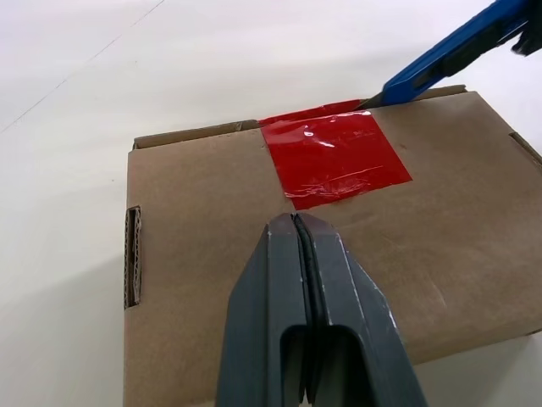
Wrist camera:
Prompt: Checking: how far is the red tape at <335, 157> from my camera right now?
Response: About 12.4 cm

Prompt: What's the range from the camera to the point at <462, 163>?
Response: About 12.1 cm

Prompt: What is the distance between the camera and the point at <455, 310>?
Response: About 9.2 cm

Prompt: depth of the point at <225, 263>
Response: About 9.8 cm

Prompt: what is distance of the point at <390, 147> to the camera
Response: About 12.6 cm

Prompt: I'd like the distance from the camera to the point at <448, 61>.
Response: About 13.9 cm

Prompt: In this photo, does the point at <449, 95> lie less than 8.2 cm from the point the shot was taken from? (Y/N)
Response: N

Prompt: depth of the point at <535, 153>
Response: About 12.6 cm

